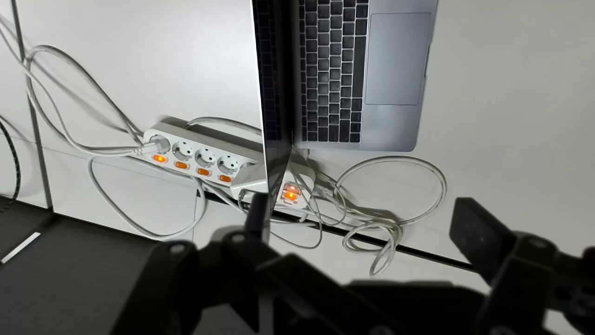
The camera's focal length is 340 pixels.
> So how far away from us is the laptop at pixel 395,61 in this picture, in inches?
20.6 inches
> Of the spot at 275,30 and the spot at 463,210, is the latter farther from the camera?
no
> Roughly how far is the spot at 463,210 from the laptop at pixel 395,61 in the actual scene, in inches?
16.7 inches
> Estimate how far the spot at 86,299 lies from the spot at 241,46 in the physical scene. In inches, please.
23.0 inches
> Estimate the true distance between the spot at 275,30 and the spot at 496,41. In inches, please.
12.7 inches
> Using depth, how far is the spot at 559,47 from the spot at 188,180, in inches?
26.1 inches
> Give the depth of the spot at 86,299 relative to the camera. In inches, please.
27.0 inches
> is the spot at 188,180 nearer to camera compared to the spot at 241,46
no
